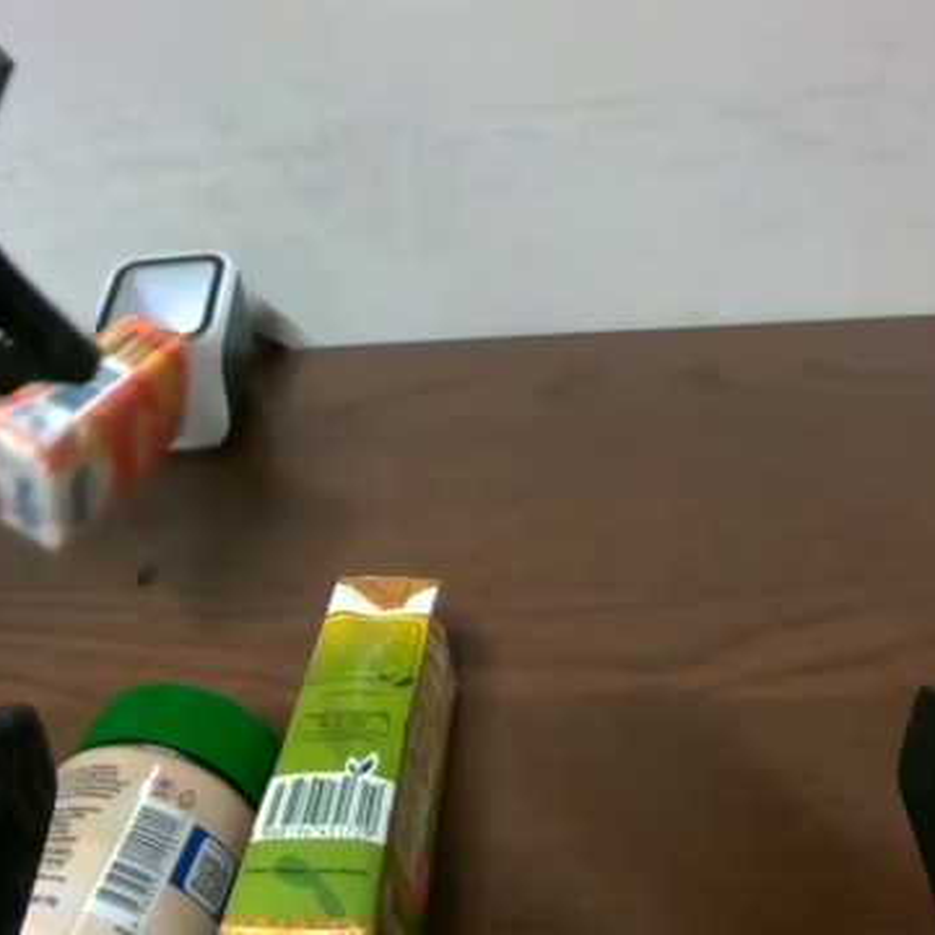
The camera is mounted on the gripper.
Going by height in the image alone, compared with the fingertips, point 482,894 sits lower.
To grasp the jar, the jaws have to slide left.
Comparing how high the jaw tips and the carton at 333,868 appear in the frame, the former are higher.
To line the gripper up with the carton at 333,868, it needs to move 31 mm to the left.
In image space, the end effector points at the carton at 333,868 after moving down.
